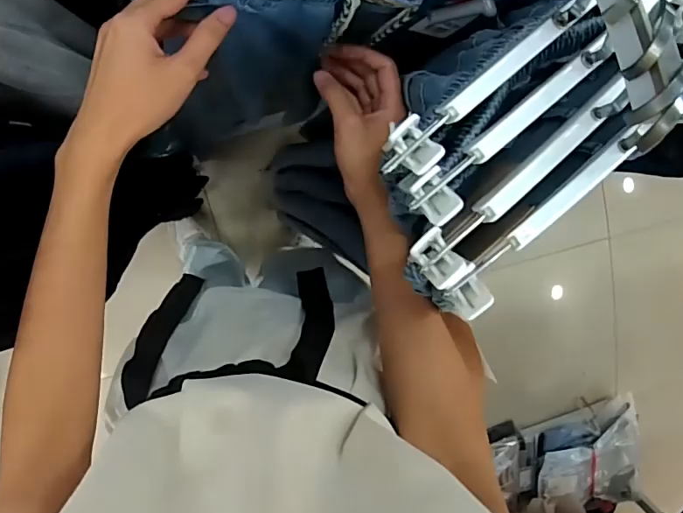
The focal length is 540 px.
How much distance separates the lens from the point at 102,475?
288mm

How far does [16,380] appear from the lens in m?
0.301

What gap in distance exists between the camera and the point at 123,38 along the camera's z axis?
1.010 ft

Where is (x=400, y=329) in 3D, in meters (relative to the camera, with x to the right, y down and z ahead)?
(0.049, 0.058, 0.437)

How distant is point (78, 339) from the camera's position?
0.319m

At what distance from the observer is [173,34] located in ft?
1.210

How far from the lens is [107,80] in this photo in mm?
308

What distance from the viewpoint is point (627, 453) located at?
1.556 m

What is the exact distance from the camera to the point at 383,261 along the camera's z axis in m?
0.454

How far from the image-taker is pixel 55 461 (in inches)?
11.33

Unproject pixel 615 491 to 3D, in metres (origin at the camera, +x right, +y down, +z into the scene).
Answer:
(1.064, 0.770, 1.651)

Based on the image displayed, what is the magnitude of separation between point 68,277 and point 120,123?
0.107m

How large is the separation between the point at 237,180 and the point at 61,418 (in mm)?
1076

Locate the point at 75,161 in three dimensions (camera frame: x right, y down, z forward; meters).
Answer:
(-0.167, -0.067, 0.314)
